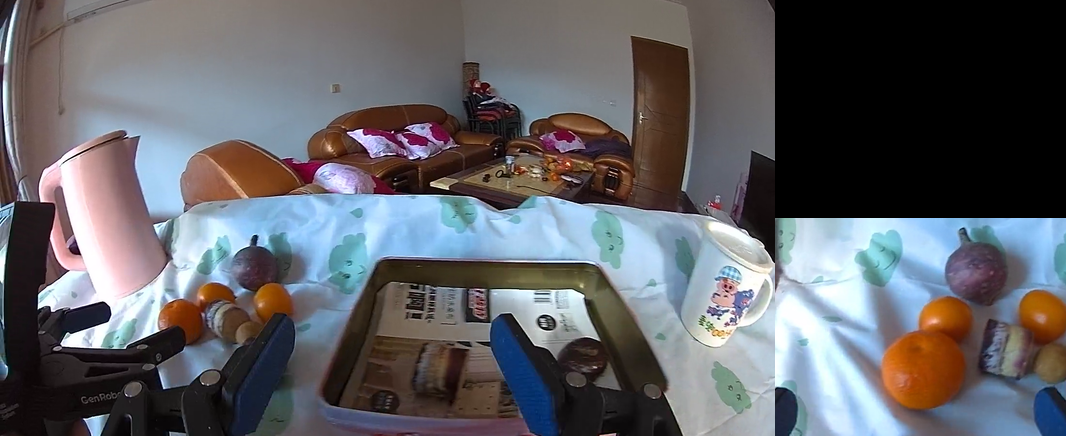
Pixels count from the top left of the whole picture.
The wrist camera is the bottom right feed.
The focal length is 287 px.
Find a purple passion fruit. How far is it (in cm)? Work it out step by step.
Position in the image: (977, 274)
Edge pixels: (948, 257), (1006, 280)
Apparent size = sqrt((1006 - 948)^2 + (280 - 257)^2) = 62 px
Real size: about 4.8 cm
Depth = focal length * real size / apparent size = 287 * 4.8 / 62 = 22.2 cm
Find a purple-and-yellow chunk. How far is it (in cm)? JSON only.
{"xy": [1004, 349], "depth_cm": 15.9}
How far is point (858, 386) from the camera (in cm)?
16.7
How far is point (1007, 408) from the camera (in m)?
0.15
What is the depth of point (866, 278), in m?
0.24
